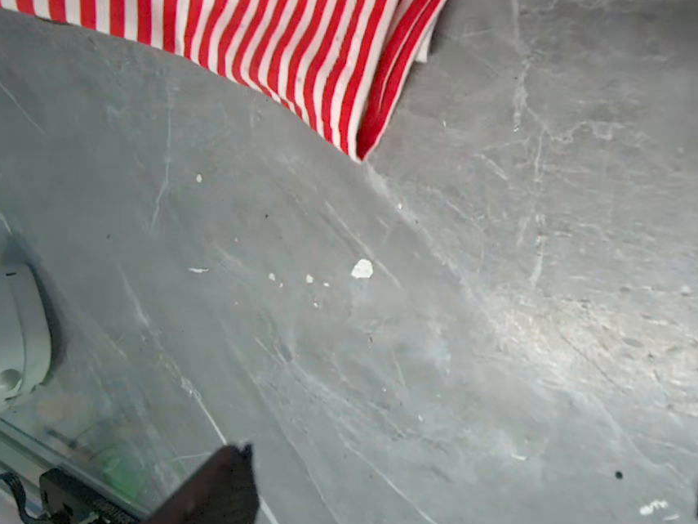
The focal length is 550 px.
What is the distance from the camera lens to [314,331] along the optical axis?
298 millimetres

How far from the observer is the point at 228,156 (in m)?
0.310

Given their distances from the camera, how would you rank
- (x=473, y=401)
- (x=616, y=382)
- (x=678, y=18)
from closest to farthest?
(x=678, y=18) < (x=616, y=382) < (x=473, y=401)

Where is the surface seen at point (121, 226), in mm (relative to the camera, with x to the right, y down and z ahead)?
(-140, -26, 398)

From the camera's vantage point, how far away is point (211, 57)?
0.230m

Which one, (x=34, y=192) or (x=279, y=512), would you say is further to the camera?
(x=34, y=192)

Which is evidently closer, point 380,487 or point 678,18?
point 678,18

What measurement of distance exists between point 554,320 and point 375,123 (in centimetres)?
10.3

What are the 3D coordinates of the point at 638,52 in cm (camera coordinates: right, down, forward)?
(9.4, -6.3, 15.8)

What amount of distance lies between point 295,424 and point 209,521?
0.242 m

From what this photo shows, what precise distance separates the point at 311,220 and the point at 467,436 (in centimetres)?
11.8

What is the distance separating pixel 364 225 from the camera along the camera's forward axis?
0.258 metres

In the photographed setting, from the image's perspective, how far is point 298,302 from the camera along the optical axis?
0.301 meters

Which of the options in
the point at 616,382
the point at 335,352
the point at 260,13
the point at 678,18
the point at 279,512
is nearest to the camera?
the point at 678,18

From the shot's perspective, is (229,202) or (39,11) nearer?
(39,11)

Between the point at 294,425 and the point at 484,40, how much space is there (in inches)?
8.66

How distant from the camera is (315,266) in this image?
0.940 feet

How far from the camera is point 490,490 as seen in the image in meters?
0.249

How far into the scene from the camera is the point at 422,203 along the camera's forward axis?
23.3 centimetres

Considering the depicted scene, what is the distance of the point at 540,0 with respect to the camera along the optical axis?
17.5 cm

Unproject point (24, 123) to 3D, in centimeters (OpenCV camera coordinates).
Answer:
(-22.9, -9.9, 45.2)

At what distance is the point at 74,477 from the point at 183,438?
0.547ft

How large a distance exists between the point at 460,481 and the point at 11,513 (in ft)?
1.693
